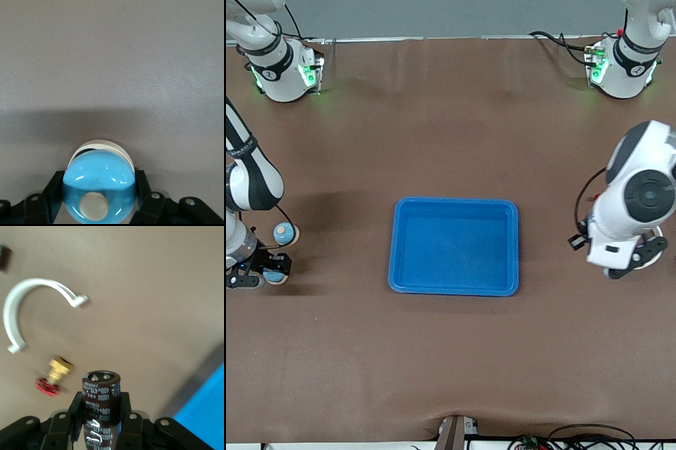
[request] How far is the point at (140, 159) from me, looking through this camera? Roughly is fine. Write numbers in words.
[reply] Sixteen centimetres
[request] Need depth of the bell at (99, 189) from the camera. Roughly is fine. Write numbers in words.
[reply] Twelve centimetres
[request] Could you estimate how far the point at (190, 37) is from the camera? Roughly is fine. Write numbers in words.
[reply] Fifteen centimetres
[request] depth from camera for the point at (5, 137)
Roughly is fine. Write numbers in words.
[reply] Sixteen centimetres
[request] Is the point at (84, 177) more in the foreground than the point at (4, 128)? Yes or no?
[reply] Yes
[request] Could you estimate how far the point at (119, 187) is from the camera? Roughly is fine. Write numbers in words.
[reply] Twelve centimetres
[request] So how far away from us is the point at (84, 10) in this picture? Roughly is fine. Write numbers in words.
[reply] Sixteen centimetres
